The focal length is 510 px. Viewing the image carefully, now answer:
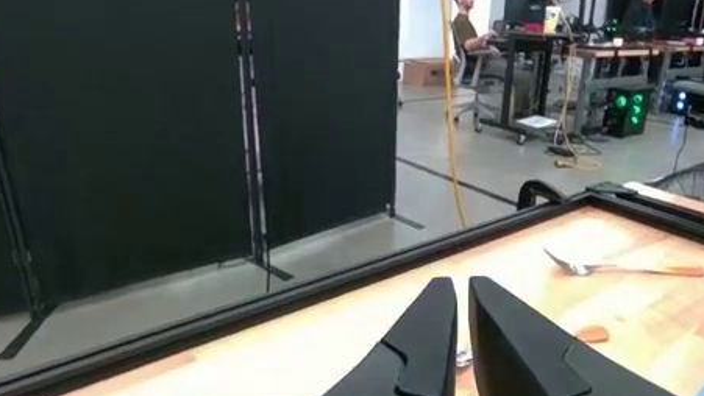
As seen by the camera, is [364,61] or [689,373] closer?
[689,373]

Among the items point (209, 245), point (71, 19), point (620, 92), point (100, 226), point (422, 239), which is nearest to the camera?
point (71, 19)

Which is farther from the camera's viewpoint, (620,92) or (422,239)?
(620,92)

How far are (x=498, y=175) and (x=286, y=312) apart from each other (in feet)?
10.936

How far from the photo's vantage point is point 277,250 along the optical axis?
2542 millimetres

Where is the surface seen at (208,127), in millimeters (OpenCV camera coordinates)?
(-585, -293, 2169)

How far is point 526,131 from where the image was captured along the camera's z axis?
4.540 meters

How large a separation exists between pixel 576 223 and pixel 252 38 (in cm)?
174.6

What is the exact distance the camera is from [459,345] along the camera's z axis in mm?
445

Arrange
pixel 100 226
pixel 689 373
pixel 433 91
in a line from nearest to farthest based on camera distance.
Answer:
pixel 689 373 < pixel 100 226 < pixel 433 91

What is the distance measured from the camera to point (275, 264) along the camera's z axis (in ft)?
8.072

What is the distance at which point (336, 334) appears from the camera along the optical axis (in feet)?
1.543

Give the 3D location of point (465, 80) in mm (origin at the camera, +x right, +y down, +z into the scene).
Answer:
(1201, -1235, 5221)

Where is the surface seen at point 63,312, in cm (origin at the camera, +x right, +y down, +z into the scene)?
(-111.3, 44.7, 208.0)

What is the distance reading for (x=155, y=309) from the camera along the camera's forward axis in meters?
2.089

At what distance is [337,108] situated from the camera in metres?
2.469

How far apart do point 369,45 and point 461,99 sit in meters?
3.090

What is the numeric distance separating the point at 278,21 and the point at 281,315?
188.4 centimetres

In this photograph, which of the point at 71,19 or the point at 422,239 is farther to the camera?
the point at 422,239

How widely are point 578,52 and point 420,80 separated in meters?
1.664

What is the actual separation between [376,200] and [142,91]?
1.300 metres

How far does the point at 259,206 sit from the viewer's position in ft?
7.955

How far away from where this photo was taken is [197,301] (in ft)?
6.996
